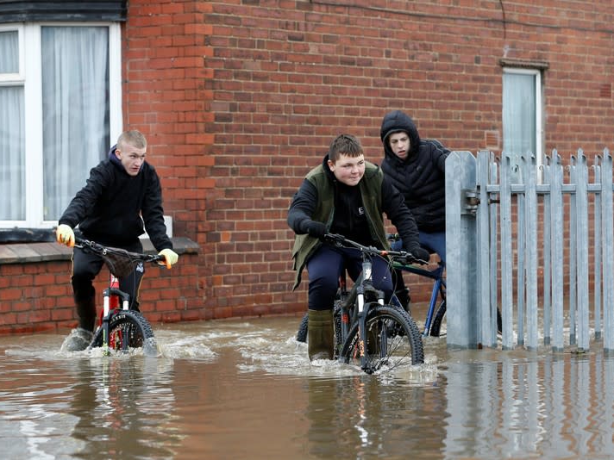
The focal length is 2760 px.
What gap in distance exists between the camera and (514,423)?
13.5 meters

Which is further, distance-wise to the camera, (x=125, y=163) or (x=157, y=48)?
(x=157, y=48)

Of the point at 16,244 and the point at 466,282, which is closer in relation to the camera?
the point at 466,282

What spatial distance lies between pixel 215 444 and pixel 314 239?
15.9 ft

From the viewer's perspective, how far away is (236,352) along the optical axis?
2025 cm

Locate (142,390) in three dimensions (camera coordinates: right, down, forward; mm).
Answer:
(-944, 924, 15880)

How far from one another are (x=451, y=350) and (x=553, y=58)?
1173cm

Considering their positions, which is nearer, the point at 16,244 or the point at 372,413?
the point at 372,413

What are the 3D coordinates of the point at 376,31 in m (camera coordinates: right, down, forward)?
(0.70, -2.00, 27.75)

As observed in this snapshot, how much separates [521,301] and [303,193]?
2.90 meters

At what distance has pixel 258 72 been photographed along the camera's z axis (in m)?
26.0

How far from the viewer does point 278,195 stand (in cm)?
2655

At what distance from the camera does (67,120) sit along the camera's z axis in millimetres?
25559

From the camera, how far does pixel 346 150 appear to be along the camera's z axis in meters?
16.9

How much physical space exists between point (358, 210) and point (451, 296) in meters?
2.71

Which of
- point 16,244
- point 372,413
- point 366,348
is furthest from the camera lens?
point 16,244

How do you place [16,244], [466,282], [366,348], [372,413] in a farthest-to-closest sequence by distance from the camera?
[16,244] > [466,282] > [366,348] > [372,413]

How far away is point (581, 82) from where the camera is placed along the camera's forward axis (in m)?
31.9

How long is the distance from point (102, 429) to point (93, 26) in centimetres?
1247

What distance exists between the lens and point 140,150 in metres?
18.3

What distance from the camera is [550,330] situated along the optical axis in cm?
2047

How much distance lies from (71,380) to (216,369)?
5.04 feet

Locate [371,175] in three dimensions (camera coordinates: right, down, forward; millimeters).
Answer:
(404, -344, 17373)
